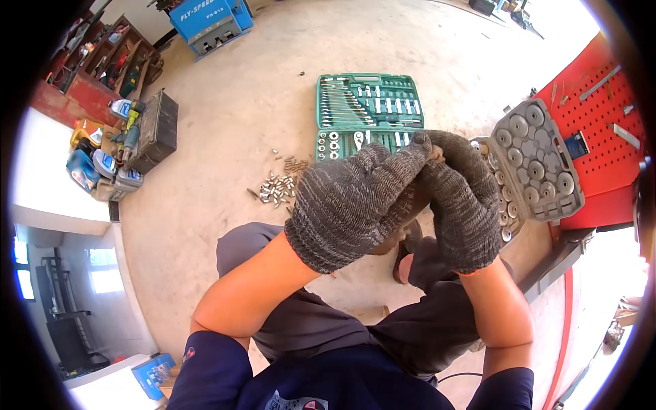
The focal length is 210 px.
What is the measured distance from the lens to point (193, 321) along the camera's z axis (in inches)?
9.09

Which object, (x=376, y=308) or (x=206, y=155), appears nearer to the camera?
(x=376, y=308)

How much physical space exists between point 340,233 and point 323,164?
6.4 centimetres

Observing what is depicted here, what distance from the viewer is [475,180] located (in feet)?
0.496

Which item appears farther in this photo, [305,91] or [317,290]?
[305,91]

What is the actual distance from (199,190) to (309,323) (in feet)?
2.718

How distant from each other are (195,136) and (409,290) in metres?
1.274

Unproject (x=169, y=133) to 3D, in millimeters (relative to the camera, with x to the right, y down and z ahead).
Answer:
(-913, -427, 837)

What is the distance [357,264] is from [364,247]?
631 mm

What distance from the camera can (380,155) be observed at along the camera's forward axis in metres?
0.162

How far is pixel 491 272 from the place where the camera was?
0.523ft

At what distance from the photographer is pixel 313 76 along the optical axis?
0.887 m

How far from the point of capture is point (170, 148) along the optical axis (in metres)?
0.858

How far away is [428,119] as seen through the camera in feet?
2.700

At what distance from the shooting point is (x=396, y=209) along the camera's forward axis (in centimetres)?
17.4

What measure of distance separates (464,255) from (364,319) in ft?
2.351

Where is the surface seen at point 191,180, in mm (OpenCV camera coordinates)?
(-711, -149, 866)

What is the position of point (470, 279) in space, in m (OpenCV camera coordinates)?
(0.144, 0.073, 0.179)

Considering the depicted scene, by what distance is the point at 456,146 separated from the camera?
0.516 feet

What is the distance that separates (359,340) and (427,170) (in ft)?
1.293
